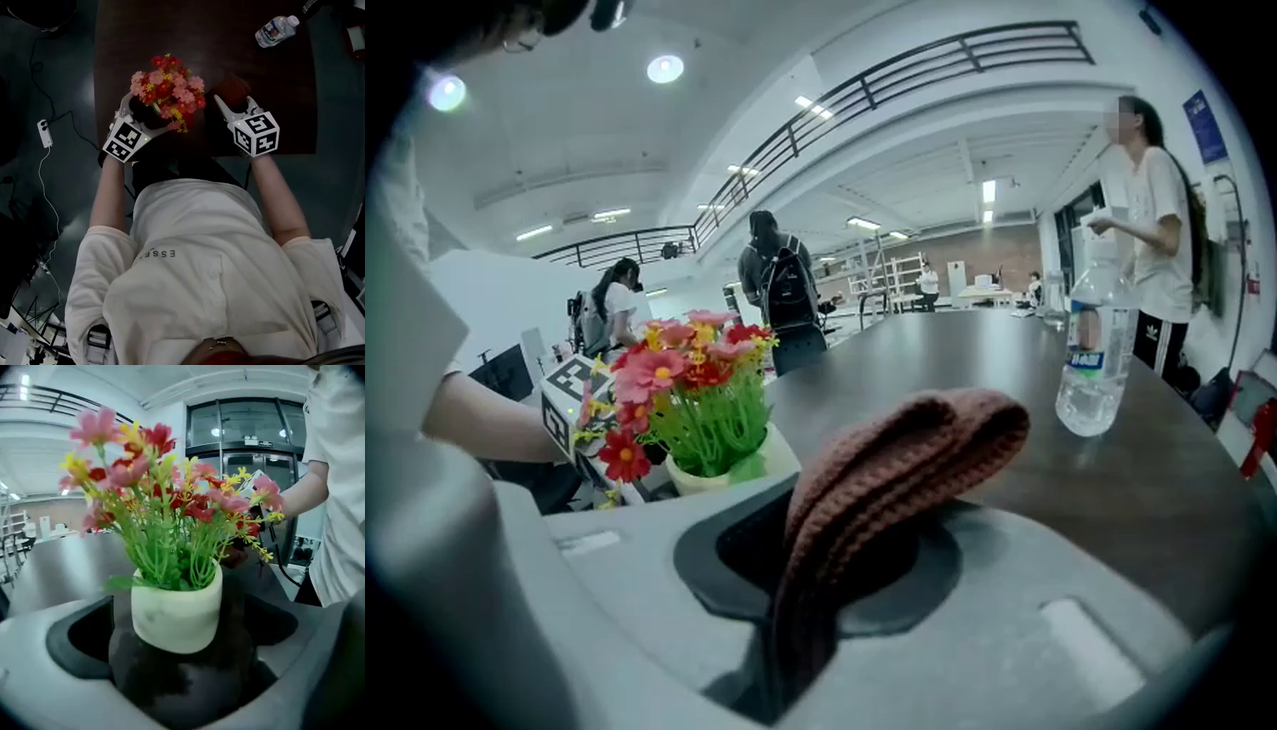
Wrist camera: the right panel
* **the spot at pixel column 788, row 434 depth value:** 33 cm
